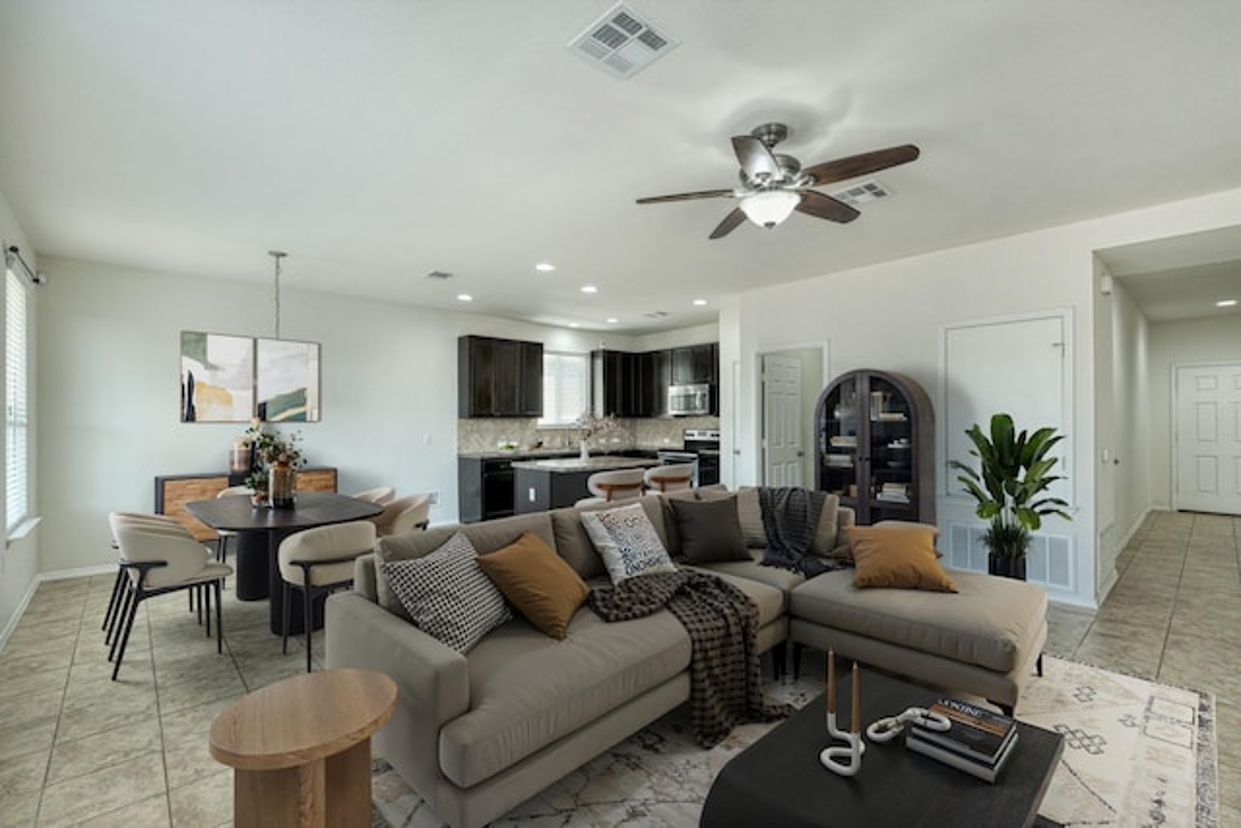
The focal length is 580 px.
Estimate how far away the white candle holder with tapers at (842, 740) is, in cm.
166.0
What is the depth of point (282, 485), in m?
4.094
